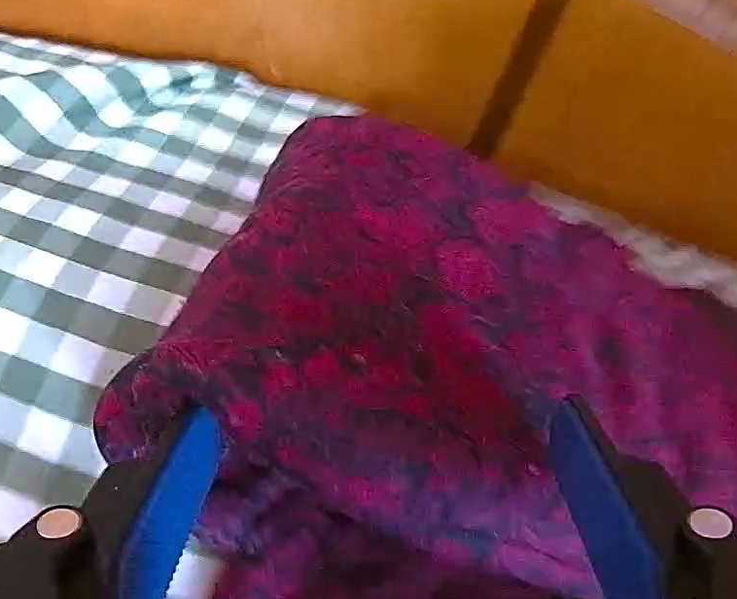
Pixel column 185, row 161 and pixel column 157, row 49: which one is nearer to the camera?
pixel column 185, row 161
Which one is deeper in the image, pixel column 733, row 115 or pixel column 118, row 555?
pixel column 733, row 115
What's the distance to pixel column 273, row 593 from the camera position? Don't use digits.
one hundred forty-five millimetres
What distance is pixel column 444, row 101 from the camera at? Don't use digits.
three hundred fifty-one millimetres
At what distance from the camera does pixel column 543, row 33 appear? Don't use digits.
three hundred eleven millimetres
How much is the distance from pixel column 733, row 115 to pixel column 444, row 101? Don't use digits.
one hundred ninety-one millimetres
